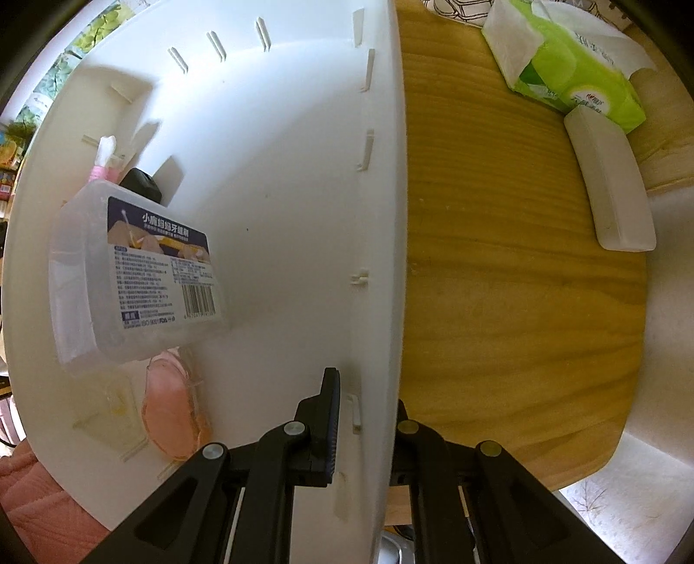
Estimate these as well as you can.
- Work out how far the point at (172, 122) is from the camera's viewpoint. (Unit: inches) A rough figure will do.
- 5 in.
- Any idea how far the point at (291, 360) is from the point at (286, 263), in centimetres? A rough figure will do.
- 5 cm.
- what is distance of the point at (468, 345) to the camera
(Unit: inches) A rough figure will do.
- 5 in.
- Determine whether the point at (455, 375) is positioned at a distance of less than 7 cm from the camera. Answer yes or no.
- No.
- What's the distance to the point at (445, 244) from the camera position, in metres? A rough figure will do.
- 0.13 m.
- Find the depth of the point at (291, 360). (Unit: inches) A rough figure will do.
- 5 in.
